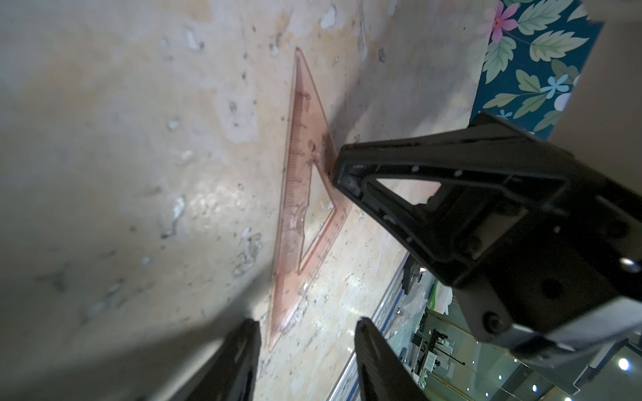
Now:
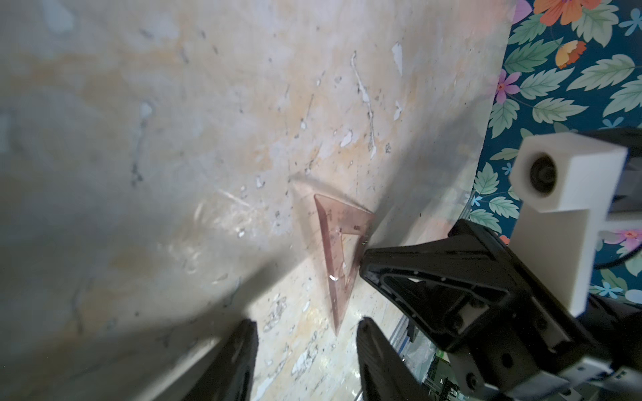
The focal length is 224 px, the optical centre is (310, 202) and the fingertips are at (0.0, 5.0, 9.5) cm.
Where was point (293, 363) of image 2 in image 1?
[281, 318]
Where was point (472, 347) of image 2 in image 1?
[493, 276]
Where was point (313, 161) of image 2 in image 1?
[282, 36]
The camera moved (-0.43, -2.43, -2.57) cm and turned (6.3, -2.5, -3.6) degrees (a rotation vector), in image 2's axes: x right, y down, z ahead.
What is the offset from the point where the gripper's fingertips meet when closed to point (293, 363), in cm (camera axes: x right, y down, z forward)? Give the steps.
Same point in image 1: (281, 318)
Lens distortion: small, but non-square pixels can throw off triangulation
Depth ≈ 13.0 cm
Right of the camera ≈ -0.9 cm
Down from the camera ≈ 8.8 cm
From the fingertips = (right, down, depth) − fingertips = (-0.9, 8.8, 13.0) − (0.0, 5.0, 9.5) = (-0.9, 3.8, 3.5) cm
Between the fingers? no
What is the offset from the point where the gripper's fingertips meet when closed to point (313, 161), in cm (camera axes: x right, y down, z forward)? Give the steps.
Same point in image 1: (282, 36)
Lens distortion: small
Without the rotation = (282, 36) rotated by (-6.3, 2.5, 3.6) degrees = (302, 71)
Parallax in y = 71 − 161 = -90 px
Pixels from centre = 71 − 202 = -131 px
Depth = (focal length × move down − pixels from centre × move ahead) ÷ parallax = (224 × (-2.43) − (-131) × (-2.57)) ÷ (-90) = (-544.32 − 336.67) ÷ (-90) = -880.99 ÷ (-90) = 9.8 cm
Right of the camera = (x − centre x) × depth ÷ focal length = (313 − 310) × 9.8 ÷ 224 = 0.1 cm
Down from the camera = (y − centre y) × depth ÷ focal length = (161 − 202) × 9.8 ÷ 224 = -1.8 cm
From the fingertips = (right, down, depth) − fingertips = (0.1, -1.8, 9.8) − (0.0, 5.0, 9.5) = (0.1, -6.8, 0.3) cm
Between the fingers? no
